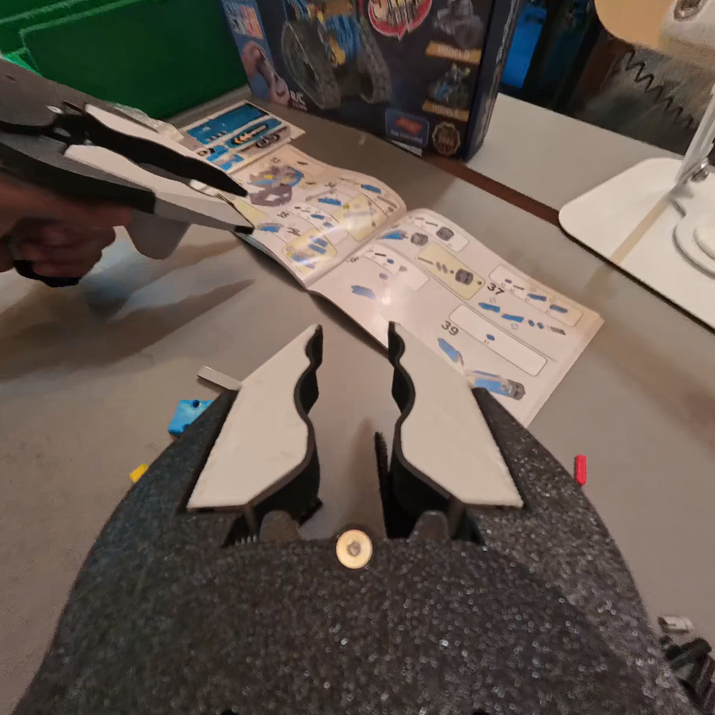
Input: Compute the depth of the spot at column 270, row 298 in camera coordinates.
Output: 24.5 centimetres
Input: How far off is the spot at column 74, row 24 from whoever took this picture?
Output: 29.5 centimetres
Input: How far is it from the spot at column 660, row 38 over to the spot at column 270, row 298?
Output: 27.7 centimetres
Input: Based on this photo, what's the distance between the spot at column 314, row 167 and the spot at column 110, row 469?
Output: 32.5 centimetres
Input: For my depth test, please say which of the spot at column 660, row 38 and the spot at column 691, row 167 is the farther object.
Output: the spot at column 691, row 167
Input: What's the range from the camera to the spot at column 110, row 469?
Output: 18.6 centimetres
